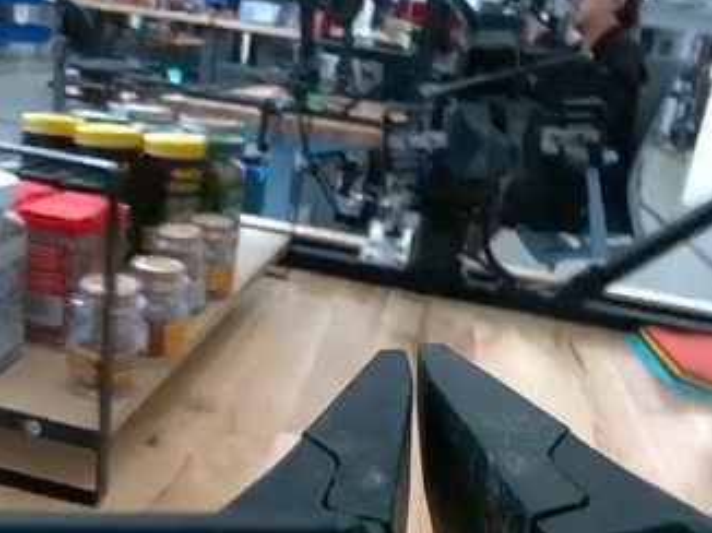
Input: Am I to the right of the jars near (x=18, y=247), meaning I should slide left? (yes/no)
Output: yes
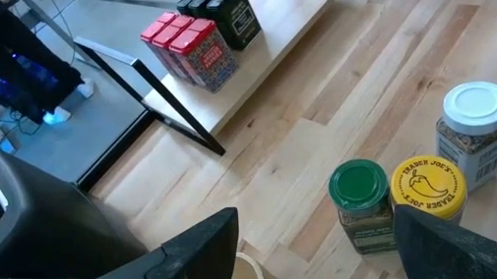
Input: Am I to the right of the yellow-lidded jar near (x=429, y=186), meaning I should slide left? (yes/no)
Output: no
